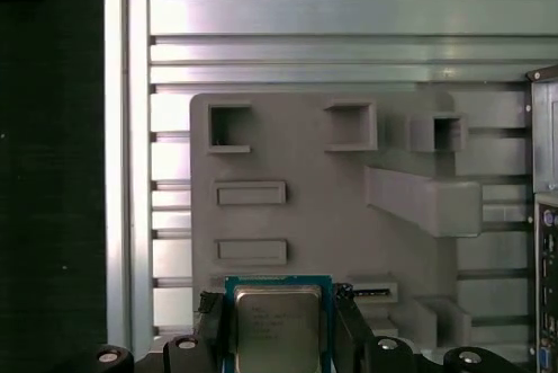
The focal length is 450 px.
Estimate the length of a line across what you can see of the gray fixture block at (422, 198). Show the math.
True size ≈ 2.7 cm
Opposite edges: (419, 226), (426, 177)
Size in pixels = sqrt((426 - 419)^2 + (226 - 177)^2) = 49 px
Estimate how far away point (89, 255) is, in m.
1.198
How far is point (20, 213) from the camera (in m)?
1.196
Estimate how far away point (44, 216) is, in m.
1.197
